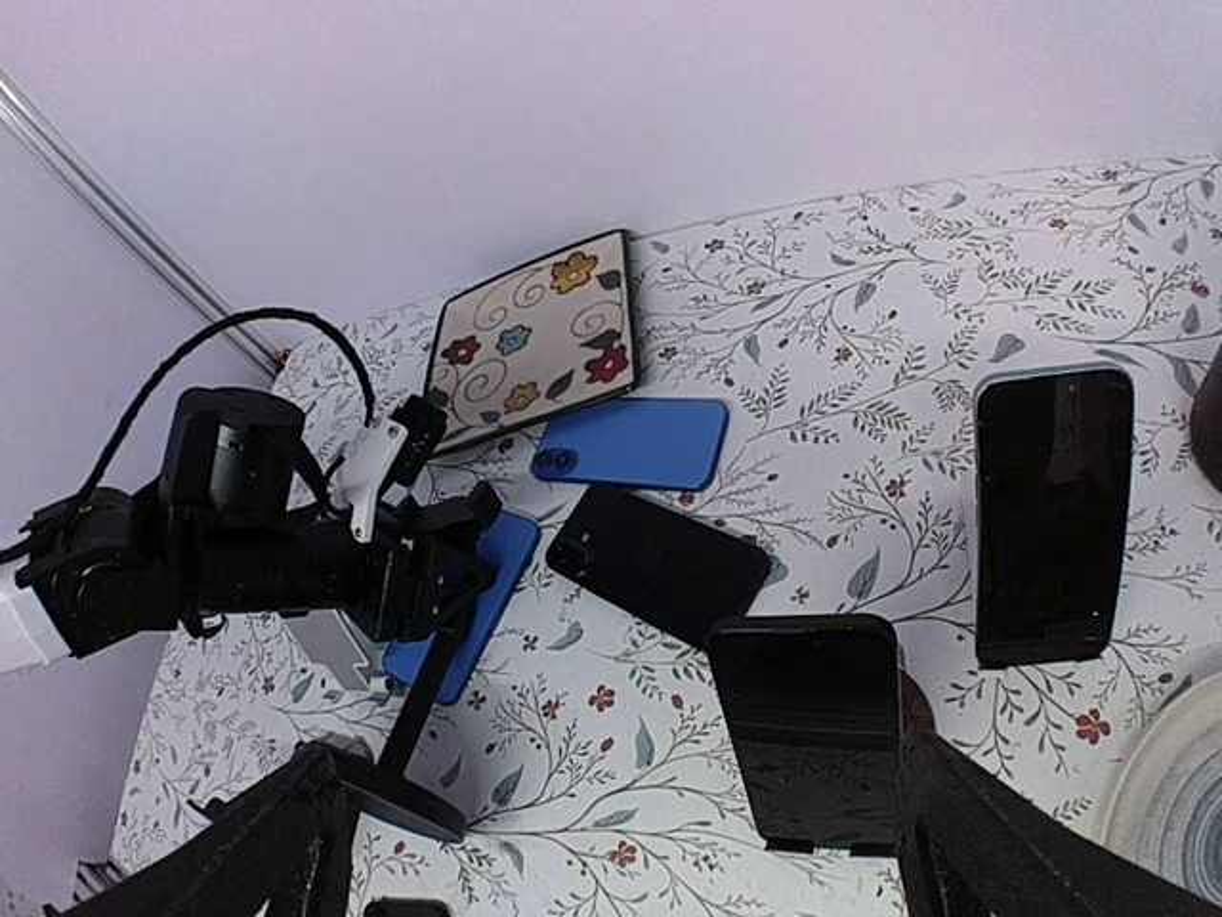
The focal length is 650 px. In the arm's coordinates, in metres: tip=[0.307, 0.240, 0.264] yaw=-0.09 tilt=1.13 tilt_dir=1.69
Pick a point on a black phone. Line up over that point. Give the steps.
Black phone: at (808, 686)
Where the gripper would land: (823, 830)
Offset right in the image ≈ 0.012 m (as if seen from straight overhead; perspective puts the point's pixel left of the landing spot)
Offset up in the image ≈ 0.050 m
Image right, in the arm's axes = (cos(yaw), sin(yaw)) = (cos(-0.09), sin(-0.09)) = (0.996, -0.090)
Image up, in the arm's axes = (-sin(yaw), cos(yaw)) = (0.090, 0.996)
Move = offset right * image right + offset up * image up = 0.012 * (0.996, -0.090) + 0.050 * (0.090, 0.996) = (0.016, 0.049) m
Target = tip + move = (0.307, 0.240) + (0.016, 0.049) = (0.323, 0.289) m
Distance to move = sqrt(0.016^2 + 0.049^2) = 0.052 m
Already lined up (within 0.02 m)? 0.052 >= 0.02, so no
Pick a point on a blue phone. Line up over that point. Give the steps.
Blue phone: at (655, 444)
Where the gripper would land: (823, 830)
Offset right in the image ≈ -0.079 m
Offset up in the image ≈ 0.266 m
Image right, in the arm's axes = (cos(yaw), sin(yaw)) = (cos(-0.09), sin(-0.09)) = (0.996, -0.090)
Image up, in the arm's axes = (-sin(yaw), cos(yaw)) = (0.090, 0.996)
Move = offset right * image right + offset up * image up = -0.079 * (0.996, -0.090) + 0.266 * (0.090, 0.996) = (-0.055, 0.272) m
Target = tip + move = (0.307, 0.240) + (-0.055, 0.272) = (0.252, 0.512) m
Distance to move = sqrt((-0.055)^2 + 0.272^2) = 0.278 m
Already lined up (within 0.02 m)? 0.278 >= 0.02, so no
